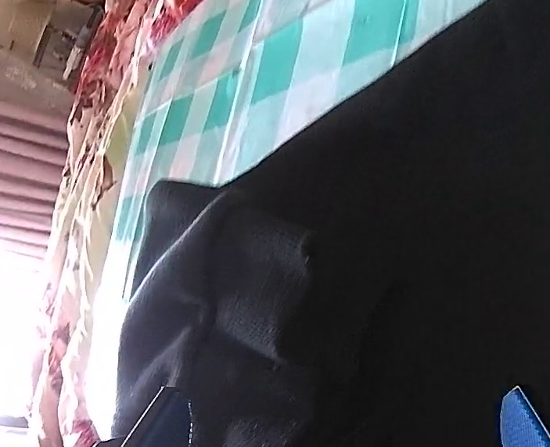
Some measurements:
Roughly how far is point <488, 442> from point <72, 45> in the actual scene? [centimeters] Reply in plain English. That's roughly 285.3 centimeters.
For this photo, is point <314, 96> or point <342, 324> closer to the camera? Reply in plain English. Pretty sure it's point <342, 324>.
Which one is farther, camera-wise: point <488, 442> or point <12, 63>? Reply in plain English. It would be point <12, 63>.
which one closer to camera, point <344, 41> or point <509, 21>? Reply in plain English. Going with point <509, 21>.
